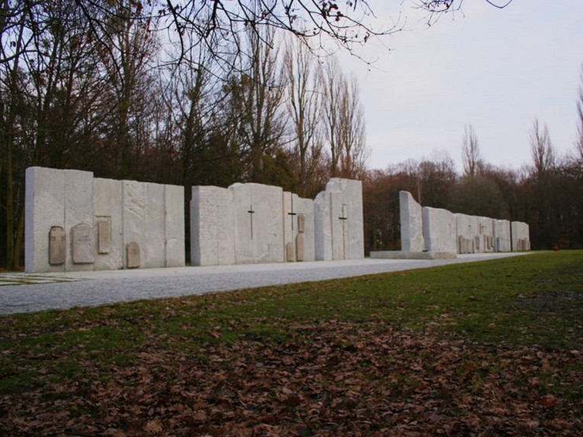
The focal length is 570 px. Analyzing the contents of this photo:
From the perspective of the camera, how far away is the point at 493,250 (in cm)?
4037

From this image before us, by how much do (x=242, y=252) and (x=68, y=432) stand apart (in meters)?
16.7

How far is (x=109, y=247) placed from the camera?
637 inches

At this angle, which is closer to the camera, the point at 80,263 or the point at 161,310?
the point at 161,310

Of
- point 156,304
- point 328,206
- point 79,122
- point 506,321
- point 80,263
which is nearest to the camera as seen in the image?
point 506,321

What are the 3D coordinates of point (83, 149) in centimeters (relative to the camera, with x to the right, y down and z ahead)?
(-712, -235, 1979)

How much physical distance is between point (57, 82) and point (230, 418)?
52.7 feet

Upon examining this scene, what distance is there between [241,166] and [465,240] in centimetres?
1565

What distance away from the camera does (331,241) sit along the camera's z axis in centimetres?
2423

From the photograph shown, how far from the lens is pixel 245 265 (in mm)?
18631

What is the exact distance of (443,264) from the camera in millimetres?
17844

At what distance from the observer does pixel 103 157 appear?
20.9 m

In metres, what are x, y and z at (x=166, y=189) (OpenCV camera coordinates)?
(-3.91, -0.92, 17.99)

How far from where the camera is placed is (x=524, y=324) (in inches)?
239

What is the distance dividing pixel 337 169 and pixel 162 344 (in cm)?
3466

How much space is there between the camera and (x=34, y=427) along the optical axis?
3453 millimetres

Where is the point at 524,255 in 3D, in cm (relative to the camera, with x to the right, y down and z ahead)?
(1050, 167, 2572)

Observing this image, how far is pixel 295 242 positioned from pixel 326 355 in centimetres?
1747

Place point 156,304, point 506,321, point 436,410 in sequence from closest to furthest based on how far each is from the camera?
point 436,410 → point 506,321 → point 156,304

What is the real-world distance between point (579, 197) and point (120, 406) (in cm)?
4862

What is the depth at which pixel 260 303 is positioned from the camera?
788cm

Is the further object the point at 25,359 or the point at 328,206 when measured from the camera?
the point at 328,206

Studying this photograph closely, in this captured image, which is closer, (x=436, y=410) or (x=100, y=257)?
(x=436, y=410)
